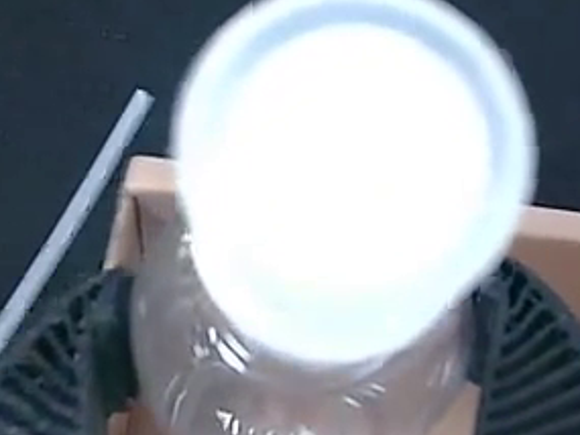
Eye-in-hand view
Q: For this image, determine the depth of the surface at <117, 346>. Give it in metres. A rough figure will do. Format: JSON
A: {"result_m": 0.12}
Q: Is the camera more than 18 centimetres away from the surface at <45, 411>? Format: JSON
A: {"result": false}
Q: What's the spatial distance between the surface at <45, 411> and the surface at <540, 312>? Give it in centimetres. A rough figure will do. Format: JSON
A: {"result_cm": 6}
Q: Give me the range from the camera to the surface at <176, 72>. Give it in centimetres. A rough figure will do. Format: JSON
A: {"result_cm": 22}
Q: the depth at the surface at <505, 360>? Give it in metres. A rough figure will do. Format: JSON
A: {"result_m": 0.11}
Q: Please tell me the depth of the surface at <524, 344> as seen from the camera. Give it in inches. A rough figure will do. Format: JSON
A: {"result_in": 4}
